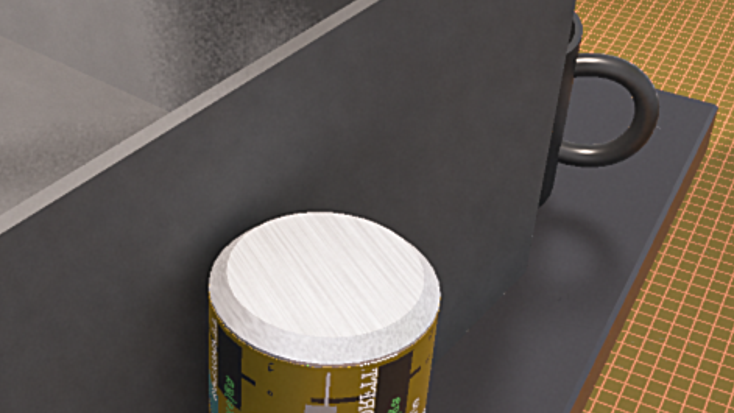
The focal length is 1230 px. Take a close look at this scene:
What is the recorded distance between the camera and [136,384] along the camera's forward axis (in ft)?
0.94

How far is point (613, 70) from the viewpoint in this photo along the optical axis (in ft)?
1.68

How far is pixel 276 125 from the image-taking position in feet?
0.97

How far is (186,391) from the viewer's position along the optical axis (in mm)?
308

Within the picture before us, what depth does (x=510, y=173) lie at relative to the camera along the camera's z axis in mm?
445

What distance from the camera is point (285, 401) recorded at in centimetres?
27.0

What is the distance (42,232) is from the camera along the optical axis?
237 mm

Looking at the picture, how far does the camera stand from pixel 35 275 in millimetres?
239
